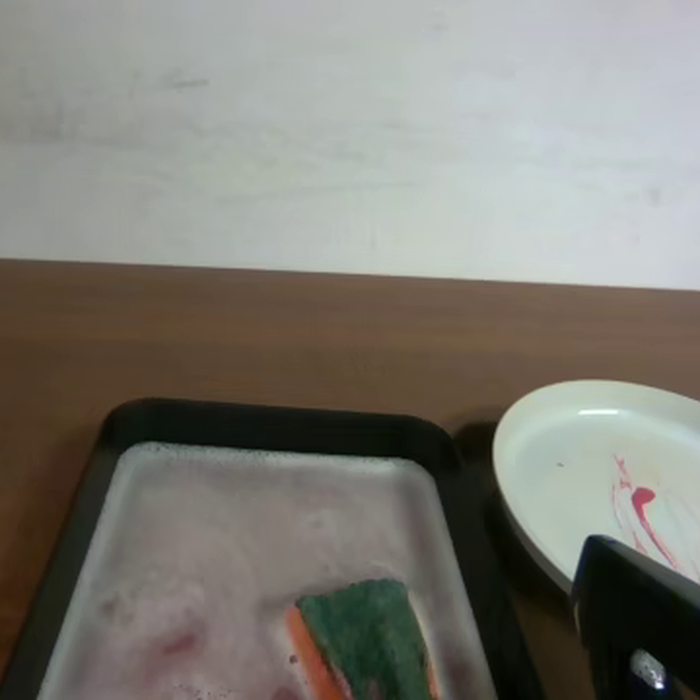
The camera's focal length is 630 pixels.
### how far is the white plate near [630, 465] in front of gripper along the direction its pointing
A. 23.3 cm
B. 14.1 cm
A

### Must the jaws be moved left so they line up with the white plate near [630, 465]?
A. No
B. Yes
A

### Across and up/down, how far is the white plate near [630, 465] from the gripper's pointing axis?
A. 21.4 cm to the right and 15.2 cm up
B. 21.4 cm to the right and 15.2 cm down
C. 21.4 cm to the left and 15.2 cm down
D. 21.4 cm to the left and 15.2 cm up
B

